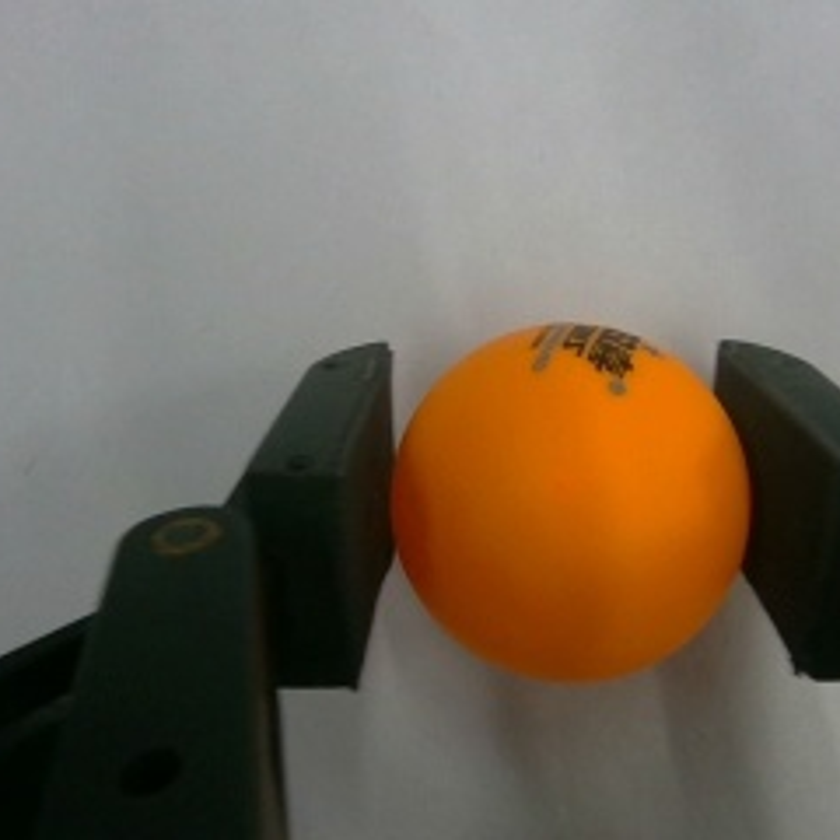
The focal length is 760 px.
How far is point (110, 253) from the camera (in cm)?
11.6
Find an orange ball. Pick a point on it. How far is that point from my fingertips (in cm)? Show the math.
Where the fingertips would meet: at (559, 464), depth: about 11.2 cm
Orange ball: at (572, 509), depth: about 7.6 cm
Forward = object depth - fingertip depth = 7.6 - 11.2 = -3.6 cm
Right of the fingertips: about -0.2 cm
Down from the fingertips: about 0.2 cm
Straight-line distance = sqrt(forward^2 + right^2 + down^2) = sqrt((-3.6)^2 + (-0.2)^2 + 0.2^2) = 3.6 cm
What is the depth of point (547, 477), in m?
0.08
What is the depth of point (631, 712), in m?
0.10
